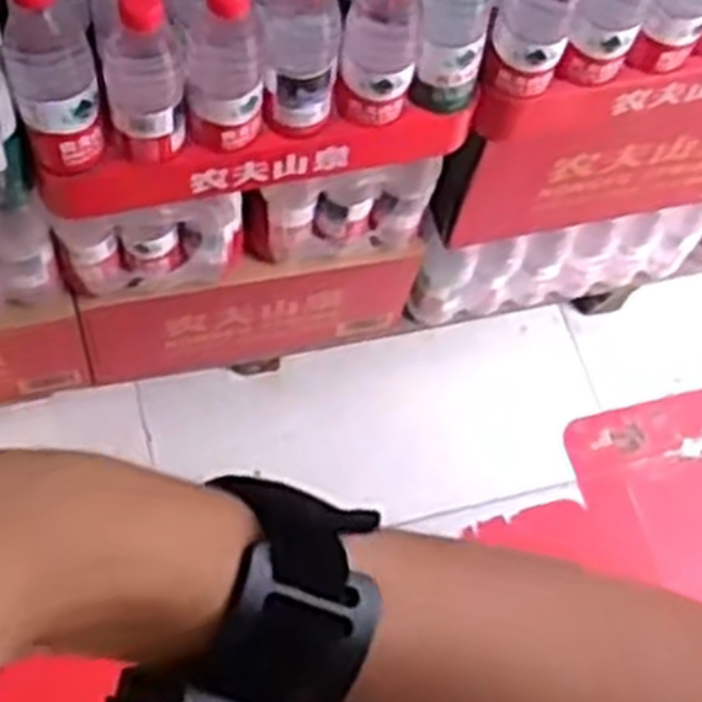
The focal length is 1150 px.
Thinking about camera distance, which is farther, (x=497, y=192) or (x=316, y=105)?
(x=497, y=192)

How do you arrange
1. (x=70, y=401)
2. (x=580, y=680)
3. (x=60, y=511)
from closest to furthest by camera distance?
(x=60, y=511), (x=580, y=680), (x=70, y=401)

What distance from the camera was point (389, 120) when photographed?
1.003 metres

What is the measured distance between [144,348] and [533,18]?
625 mm

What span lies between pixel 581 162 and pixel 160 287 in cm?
46.1

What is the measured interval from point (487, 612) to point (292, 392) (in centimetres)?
125.9

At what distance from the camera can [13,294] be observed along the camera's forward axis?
1.187 metres

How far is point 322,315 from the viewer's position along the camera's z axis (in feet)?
4.591

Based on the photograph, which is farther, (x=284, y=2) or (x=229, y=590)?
(x=284, y=2)

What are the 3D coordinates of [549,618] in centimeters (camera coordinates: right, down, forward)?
(5.0, 6.7, 30.3)

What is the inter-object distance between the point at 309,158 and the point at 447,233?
0.975ft

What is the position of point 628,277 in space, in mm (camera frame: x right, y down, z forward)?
(367, -99, 1544)

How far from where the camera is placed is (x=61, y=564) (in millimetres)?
246

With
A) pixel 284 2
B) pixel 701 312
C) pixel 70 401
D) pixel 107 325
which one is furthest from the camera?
pixel 701 312

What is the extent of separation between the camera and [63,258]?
1156 millimetres

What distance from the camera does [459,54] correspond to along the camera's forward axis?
0.959 metres

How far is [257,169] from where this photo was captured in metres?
1.019

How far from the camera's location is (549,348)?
5.294 ft

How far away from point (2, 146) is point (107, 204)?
4.48 inches

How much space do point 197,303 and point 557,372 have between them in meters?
0.570

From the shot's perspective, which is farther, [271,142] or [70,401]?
[70,401]

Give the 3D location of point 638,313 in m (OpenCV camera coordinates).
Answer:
(0.402, -0.054, 1.639)

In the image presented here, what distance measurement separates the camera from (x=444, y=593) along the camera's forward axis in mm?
310
